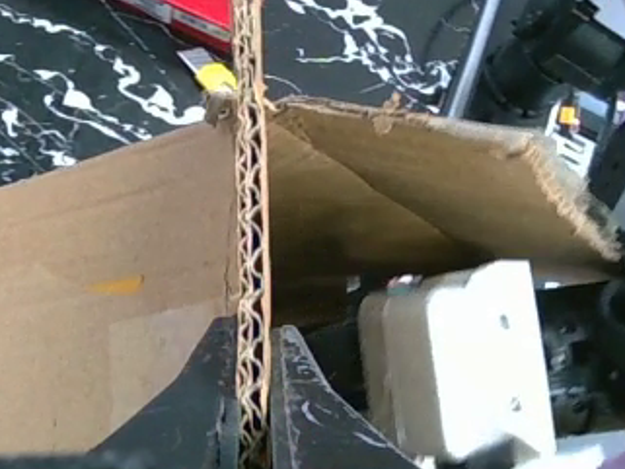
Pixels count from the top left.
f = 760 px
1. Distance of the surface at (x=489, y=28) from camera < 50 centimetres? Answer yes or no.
no
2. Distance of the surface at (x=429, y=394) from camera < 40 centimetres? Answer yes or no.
yes
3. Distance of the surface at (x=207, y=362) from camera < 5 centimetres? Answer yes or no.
no
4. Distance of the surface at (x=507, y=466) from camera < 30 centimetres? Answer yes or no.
yes
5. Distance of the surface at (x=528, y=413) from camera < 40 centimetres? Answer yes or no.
yes
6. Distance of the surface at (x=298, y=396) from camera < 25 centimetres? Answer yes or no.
yes
